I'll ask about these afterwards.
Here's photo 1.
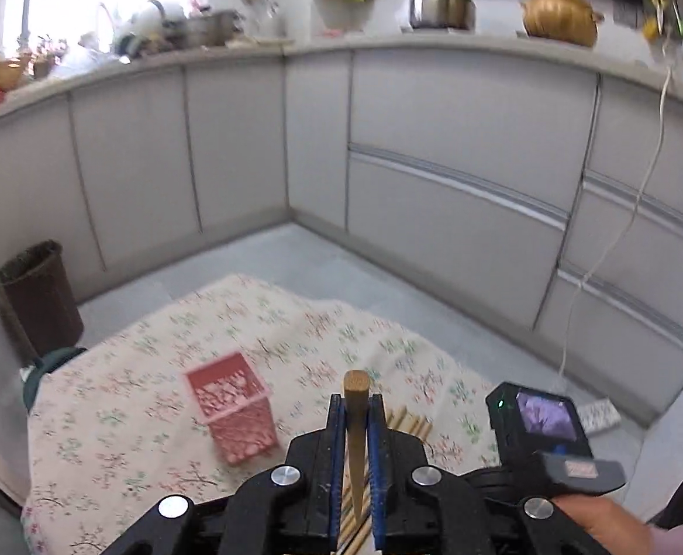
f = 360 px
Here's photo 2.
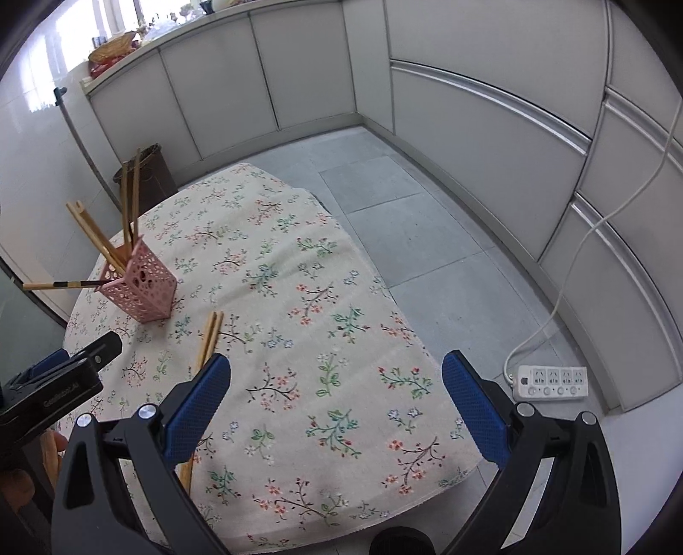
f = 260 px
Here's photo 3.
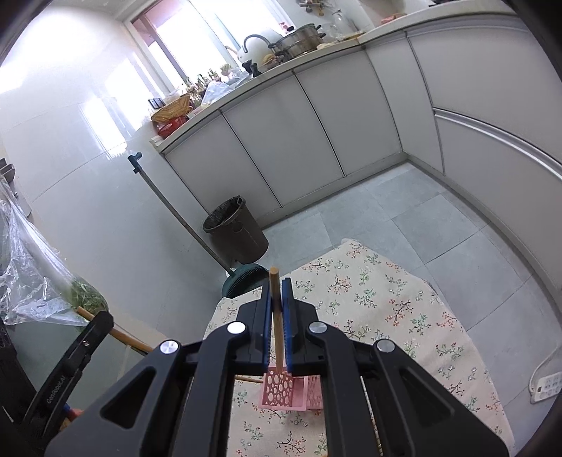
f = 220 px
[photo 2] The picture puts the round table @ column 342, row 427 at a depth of 0.21 metres.
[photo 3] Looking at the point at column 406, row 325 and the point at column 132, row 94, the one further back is the point at column 132, row 94.
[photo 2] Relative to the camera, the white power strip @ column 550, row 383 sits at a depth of 0.38 metres.
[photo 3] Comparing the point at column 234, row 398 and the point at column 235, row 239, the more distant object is the point at column 235, row 239.
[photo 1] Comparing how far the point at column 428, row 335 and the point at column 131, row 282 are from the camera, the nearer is the point at column 428, row 335.
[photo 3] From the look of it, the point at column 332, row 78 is 0.84 metres from the camera.
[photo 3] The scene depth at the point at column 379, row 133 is 1.01 metres.
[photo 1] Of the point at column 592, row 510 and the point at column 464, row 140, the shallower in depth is the point at column 592, row 510.
